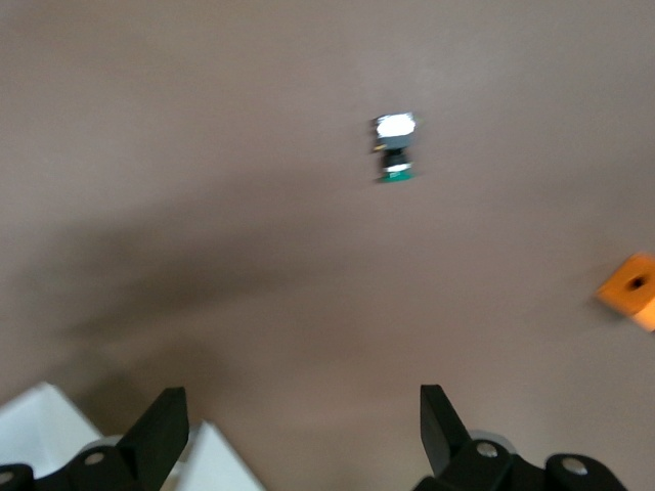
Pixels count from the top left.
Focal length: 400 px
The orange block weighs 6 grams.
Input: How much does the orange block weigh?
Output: The orange block weighs 6 grams.
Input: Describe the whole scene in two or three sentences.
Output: The camera looks at a plain brownish-grey surface with soft shadows across it. A small dark item with a bright white top and a green end sits in the upper part, and part of an orange block with a dark hole is at the right edge. Two black gripper fingers reach in from the bottom, with white angular shapes at the lower left.
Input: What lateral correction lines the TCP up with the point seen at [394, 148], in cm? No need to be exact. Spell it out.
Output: right: nine centimetres
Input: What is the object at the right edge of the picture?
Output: It is an orange block with a dark hole in it.
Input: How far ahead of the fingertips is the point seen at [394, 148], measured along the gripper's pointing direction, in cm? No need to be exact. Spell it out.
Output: thirty-three centimetres
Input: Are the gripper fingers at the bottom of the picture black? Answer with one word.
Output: Yes
